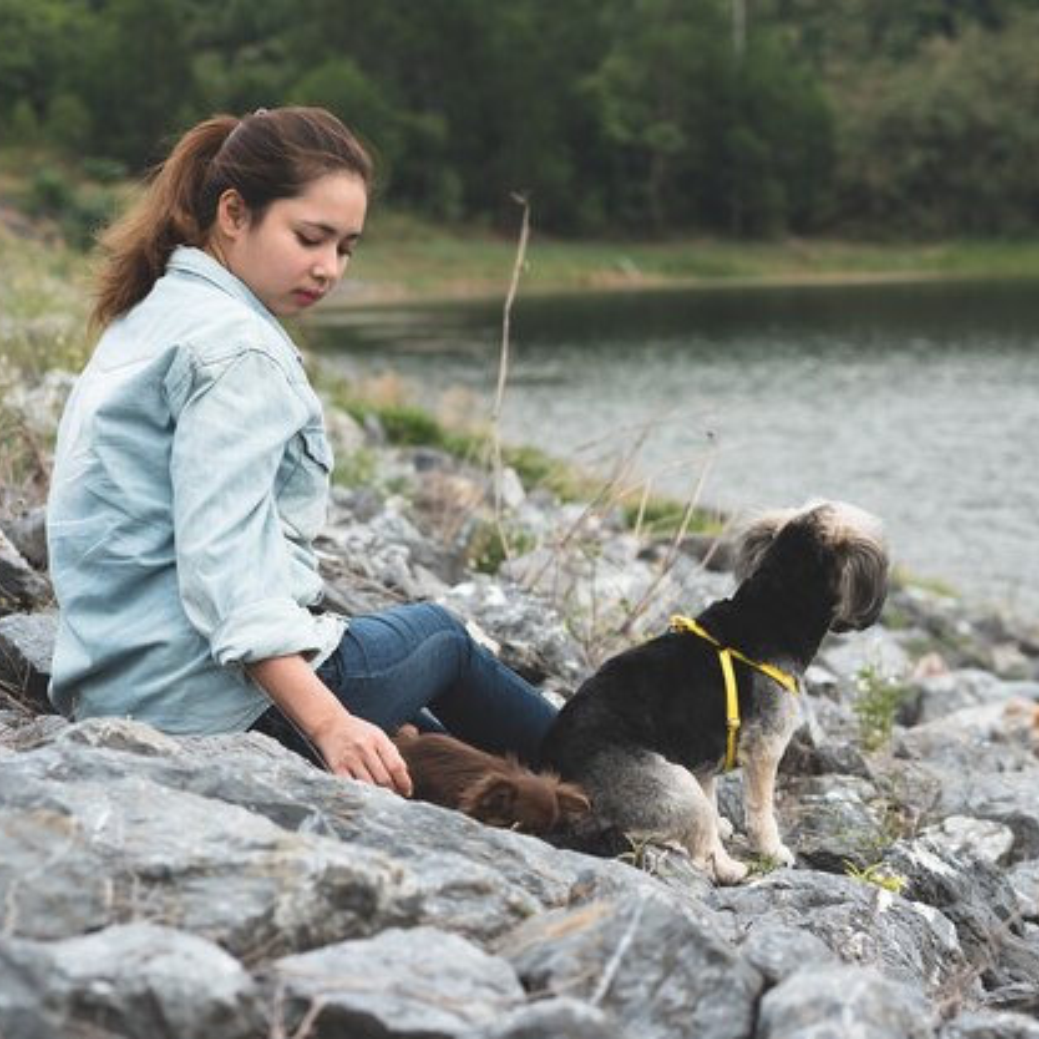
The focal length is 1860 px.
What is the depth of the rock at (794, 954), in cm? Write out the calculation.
Endpoints: (742, 954), (837, 954)
Physical size: about 18.9 cm
Size in the image = 837 - 742 = 95 px
Depth = focal length * physical size / size in the image = 1860 * 18.9 / 95 = 370.0 cm
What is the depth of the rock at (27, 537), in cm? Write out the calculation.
Endpoints: (40, 505), (39, 570)
Physical size: about 25.7 cm
Size in the image = sqrt((40 - 39)^2 + (570 - 505)^2) = 65 px
Depth = focal length * physical size / size in the image = 1860 * 25.7 / 65 = 735.4 cm
